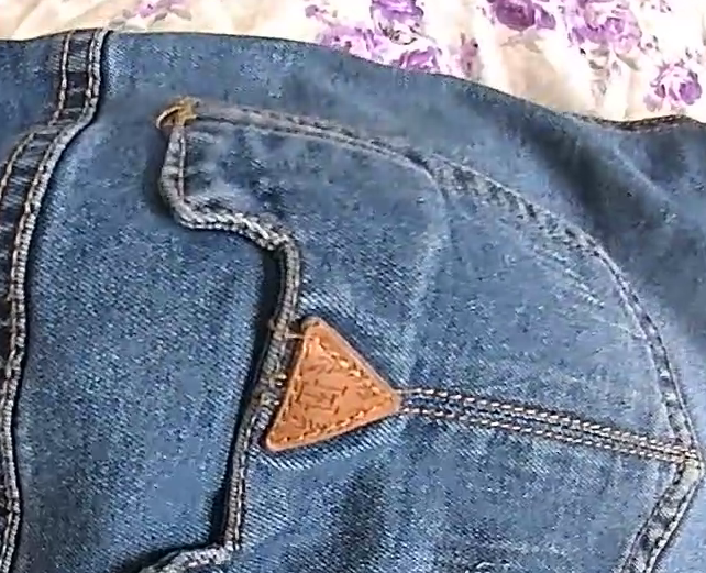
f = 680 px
(1) How far away does pixel (657, 108) sit from the point where this was shot? I need it in centimetres.
Solution: Somewhere near 20.5 cm.
(2) Need depth of pixel (69, 239) from the camera. I need it in centimetres.
Solution: Somewhere near 11.7 cm.
(3) Distance of pixel (660, 188) from the lens? I need it in centimetres.
Solution: Approximately 15.3 cm.
(4) Tell me the distance from the viewpoint to pixel (90, 343). I need it in centimetres.
Solution: Around 11.2 cm.
(5) Give the depth of pixel (319, 89) relative to the camera. I need it in centimetres.
Solution: That's 14.8 cm.
